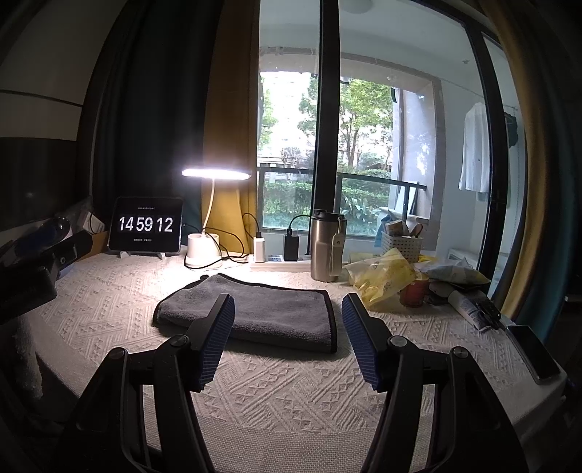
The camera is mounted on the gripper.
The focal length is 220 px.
steel flask pixel ... column 325, row 251
camera range to the point at column 456, row 263 ... 16.3 inches
distance from camera to the yellow bag ... 15.4 inches
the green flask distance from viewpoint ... not in frame
pixel of the power strip ... column 276, row 262
